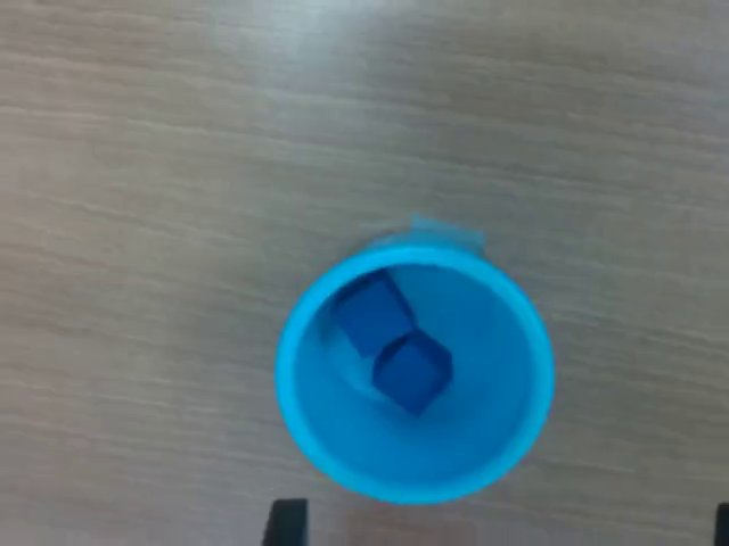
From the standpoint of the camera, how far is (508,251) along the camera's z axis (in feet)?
1.012

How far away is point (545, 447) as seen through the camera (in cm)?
33.2

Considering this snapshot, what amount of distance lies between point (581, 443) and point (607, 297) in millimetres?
72

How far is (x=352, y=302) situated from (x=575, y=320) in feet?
0.336

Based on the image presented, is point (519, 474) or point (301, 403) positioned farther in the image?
point (519, 474)

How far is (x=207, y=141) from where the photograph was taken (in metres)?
0.305

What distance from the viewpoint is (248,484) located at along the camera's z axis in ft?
1.139

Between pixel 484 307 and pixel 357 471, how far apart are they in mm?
91

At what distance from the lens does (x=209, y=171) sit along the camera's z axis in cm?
30.8

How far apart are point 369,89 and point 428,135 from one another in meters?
0.032

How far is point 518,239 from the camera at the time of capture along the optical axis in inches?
12.08

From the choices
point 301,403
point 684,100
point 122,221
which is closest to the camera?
point 301,403

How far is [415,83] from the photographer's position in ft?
0.961

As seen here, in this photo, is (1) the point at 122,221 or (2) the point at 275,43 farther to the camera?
(1) the point at 122,221

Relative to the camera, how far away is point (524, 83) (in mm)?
290

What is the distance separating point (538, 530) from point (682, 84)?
21.5 cm

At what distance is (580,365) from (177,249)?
0.192m

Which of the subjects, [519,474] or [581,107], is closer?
[581,107]

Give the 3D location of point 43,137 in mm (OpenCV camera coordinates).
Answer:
(-140, -61, 309)

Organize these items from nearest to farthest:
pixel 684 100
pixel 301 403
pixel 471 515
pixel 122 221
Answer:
pixel 301 403
pixel 684 100
pixel 122 221
pixel 471 515

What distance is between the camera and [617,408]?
1.064ft

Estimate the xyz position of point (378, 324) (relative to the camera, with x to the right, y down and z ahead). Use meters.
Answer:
(0.007, 0.021, 0.295)

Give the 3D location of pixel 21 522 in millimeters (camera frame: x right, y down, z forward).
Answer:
(-176, 127, 361)
